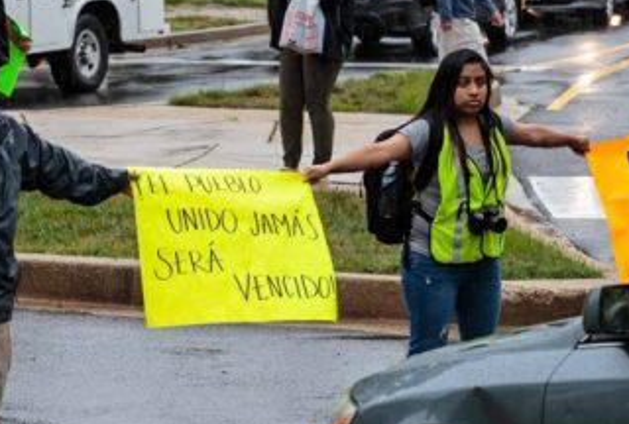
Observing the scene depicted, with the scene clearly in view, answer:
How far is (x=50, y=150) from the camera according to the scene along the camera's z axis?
30.4ft

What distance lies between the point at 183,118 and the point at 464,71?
44.7 feet

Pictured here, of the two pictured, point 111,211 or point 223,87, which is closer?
point 111,211

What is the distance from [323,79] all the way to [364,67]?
36.3 feet

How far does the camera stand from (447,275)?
9515 mm

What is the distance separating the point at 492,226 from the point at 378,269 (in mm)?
4908

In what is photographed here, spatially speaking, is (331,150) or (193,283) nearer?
(193,283)

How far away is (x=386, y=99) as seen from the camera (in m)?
24.0

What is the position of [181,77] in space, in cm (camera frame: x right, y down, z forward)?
(-133, -135, 2800)

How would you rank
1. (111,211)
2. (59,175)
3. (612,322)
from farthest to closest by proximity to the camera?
1. (111,211)
2. (59,175)
3. (612,322)

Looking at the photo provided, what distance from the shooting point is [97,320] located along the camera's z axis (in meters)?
14.0

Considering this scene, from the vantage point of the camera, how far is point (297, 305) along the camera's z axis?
9.60 meters

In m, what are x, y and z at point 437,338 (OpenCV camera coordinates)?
(0.42, 0.43, 9.56)

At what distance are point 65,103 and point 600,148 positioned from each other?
51.9ft

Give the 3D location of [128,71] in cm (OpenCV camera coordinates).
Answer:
(-192, -146, 2893)

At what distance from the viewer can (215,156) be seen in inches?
780

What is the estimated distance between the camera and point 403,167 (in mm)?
9404

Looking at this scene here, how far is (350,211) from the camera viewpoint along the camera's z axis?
16.3 meters

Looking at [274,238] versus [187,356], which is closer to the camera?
[274,238]

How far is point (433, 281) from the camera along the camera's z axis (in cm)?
951

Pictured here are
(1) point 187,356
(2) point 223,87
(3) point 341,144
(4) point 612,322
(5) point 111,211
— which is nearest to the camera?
(4) point 612,322

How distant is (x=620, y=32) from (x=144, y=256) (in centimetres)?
2511

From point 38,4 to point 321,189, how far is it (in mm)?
8643
